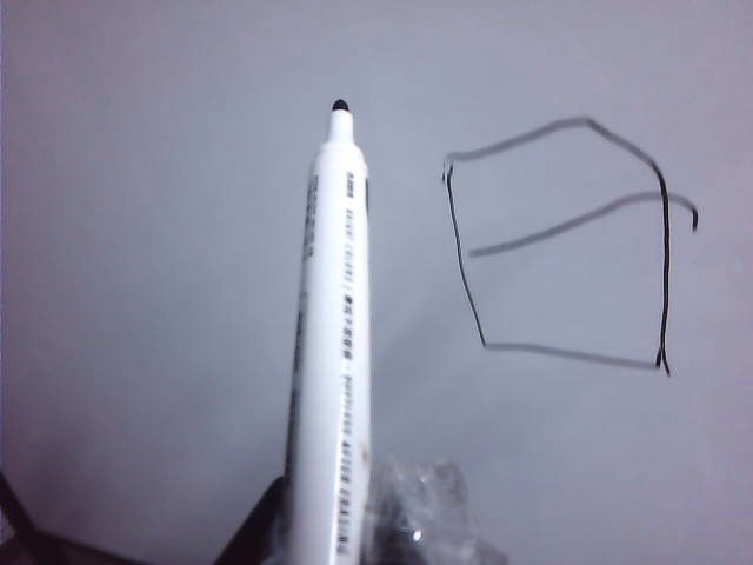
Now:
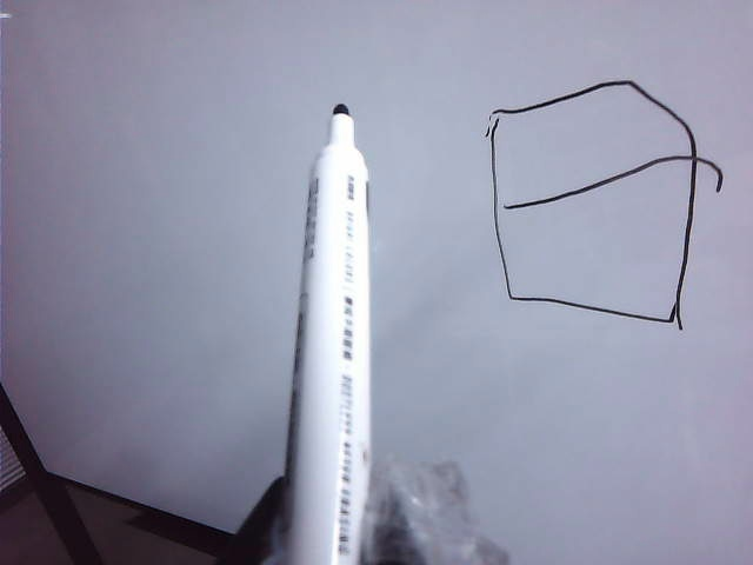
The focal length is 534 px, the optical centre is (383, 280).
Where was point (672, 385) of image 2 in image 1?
[664, 432]
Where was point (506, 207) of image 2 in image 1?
[470, 254]
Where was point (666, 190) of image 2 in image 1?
[637, 230]
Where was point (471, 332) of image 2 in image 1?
[448, 382]
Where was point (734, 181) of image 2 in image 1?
[712, 220]
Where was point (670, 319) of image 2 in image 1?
[655, 364]
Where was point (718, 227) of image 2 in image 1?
[697, 268]
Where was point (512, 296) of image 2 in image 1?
[486, 343]
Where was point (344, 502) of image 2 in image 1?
moved
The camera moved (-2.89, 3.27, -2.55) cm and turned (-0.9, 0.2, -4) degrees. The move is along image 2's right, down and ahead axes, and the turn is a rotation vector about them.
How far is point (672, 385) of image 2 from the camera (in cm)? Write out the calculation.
Match in image 1: (664, 432)
Lens distortion: small
Without the rotation = (664, 432) rotated by (0.9, -0.2, 4) degrees = (649, 442)
Shift in y = 442 - 385 = 57 px
Pixels from centre = 442 - 280 = 162 px
Depth = (focal length × move down - pixels from centre × move ahead) / shift = (534 × 3.27 - 162 × (-2.55)) / 57 = (1746.18 - (-413.1)) / 57 = 2159.28 / 57 = 37.9 cm
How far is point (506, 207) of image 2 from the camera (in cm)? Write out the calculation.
Match in image 1: (470, 254)
Lens distortion: small
Without the rotation = (470, 254) rotated by (0.9, -0.2, 4) degrees = (470, 252)
Shift in y = 252 - 207 = 45 px
Pixels from centre = 252 - 280 = -28 px
Depth = (focal length × move down - pixels from centre × move ahead) / shift = (534 × 3.27 - (-28) × (-2.55)) / 45 = (1746.18 - 71.4) / 45 = 1674.78 / 45 = 37.2 cm
